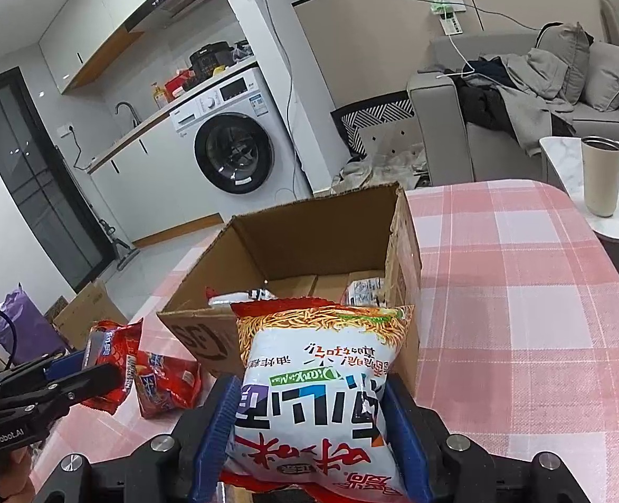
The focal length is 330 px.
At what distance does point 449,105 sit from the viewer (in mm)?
1046

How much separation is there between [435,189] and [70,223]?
2.65m

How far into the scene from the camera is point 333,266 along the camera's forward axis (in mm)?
351

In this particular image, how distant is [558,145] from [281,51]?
1239mm

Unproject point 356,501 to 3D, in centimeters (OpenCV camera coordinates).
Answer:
(1.5, 7.4, 7.6)

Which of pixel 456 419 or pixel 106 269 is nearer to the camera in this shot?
pixel 456 419

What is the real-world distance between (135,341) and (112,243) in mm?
2709

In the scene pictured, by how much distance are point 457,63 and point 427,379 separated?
1.69 meters

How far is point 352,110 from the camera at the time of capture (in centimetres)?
186.3

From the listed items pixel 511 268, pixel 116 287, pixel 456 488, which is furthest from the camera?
pixel 116 287

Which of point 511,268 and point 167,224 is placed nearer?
point 511,268

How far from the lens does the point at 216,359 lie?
261 mm

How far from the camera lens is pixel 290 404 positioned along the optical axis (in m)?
0.08

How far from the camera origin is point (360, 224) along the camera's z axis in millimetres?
306

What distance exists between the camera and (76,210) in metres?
2.14

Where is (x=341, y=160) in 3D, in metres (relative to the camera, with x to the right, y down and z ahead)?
(0.181, -0.531, 1.837)

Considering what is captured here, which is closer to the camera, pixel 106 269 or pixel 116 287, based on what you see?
pixel 116 287

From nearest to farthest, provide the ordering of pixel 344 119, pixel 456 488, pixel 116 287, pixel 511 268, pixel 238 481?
pixel 456 488
pixel 238 481
pixel 511 268
pixel 344 119
pixel 116 287

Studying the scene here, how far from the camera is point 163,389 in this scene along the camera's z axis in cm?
25.3

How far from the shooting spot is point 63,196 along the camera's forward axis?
202.4cm

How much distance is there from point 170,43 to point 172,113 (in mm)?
854

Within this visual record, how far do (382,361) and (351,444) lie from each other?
0.03 meters

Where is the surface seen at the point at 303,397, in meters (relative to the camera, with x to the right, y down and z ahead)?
(-0.002, 0.041, 0.084)
